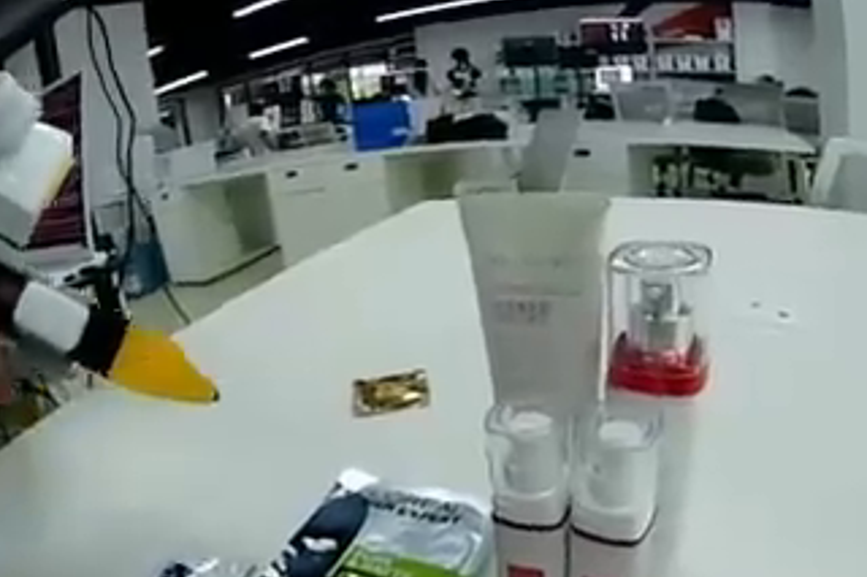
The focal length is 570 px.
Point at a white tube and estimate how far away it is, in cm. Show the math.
Pixel: (532, 239)
Edge pixels: (480, 306), (600, 306)
Apparent size = 600 - 480 = 120 px
True size ≈ 4.9 cm
Depth = focal length · true size / apparent size = 570 · 4.9 / 120 = 23.3 cm
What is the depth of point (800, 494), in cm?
29.5
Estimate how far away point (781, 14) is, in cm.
421.2
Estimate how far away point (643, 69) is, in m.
4.439
